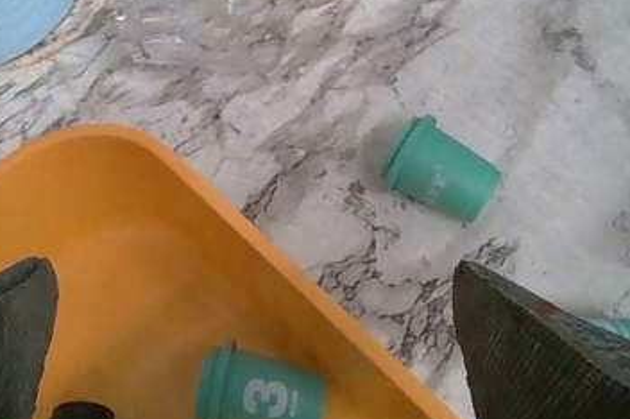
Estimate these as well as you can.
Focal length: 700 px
<question>Someone directly behind the camera, looking where it looks, wants to face the orange basket at column 165, row 276. Should they turn left or right?</question>
<answer>left</answer>
<question>Swinging the camera right or left: which one points it more at the orange basket at column 165, row 276?</question>
<answer>left</answer>
